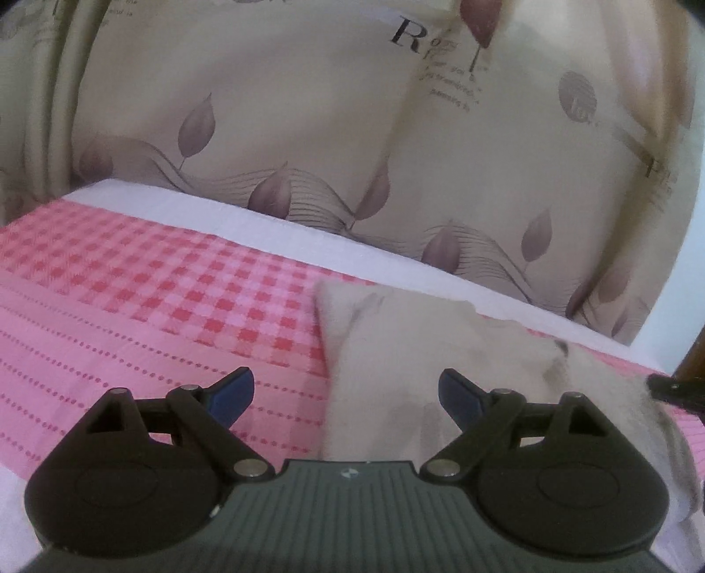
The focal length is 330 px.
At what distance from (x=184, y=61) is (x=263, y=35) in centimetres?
10.6

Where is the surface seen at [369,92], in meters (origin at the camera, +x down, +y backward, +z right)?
(-0.241, -0.348, 0.027)

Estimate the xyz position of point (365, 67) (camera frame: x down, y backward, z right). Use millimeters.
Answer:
(-270, -331, 23)

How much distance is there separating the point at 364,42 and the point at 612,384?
0.523 meters

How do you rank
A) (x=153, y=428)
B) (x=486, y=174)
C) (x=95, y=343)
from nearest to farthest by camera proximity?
(x=153, y=428) < (x=95, y=343) < (x=486, y=174)

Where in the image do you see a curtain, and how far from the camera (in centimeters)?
(330, 132), 37.6 centimeters

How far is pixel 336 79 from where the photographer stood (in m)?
0.340

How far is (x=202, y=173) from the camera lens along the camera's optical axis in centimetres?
39.8

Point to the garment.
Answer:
[423, 362]

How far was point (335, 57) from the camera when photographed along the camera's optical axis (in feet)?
1.066

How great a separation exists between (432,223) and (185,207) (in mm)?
321

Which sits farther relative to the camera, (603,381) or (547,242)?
(547,242)

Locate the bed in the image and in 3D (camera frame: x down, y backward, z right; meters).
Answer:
(154, 309), at (0.012, -0.207, -0.137)

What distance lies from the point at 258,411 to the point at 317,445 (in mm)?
37

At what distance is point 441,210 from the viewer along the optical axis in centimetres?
41.6

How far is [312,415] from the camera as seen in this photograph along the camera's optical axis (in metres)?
0.180

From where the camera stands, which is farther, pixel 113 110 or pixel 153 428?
pixel 113 110

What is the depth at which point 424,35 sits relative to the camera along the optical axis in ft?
0.998

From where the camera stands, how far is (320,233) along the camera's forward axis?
0.419 meters

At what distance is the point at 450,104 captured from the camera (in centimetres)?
31.8
